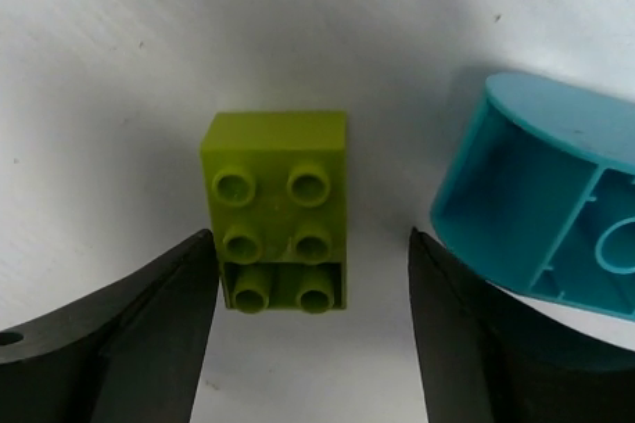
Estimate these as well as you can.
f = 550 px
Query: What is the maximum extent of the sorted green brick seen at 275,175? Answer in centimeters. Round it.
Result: 5 cm
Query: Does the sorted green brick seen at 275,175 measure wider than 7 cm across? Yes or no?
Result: no
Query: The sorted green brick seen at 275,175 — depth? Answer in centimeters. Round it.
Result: 12 cm
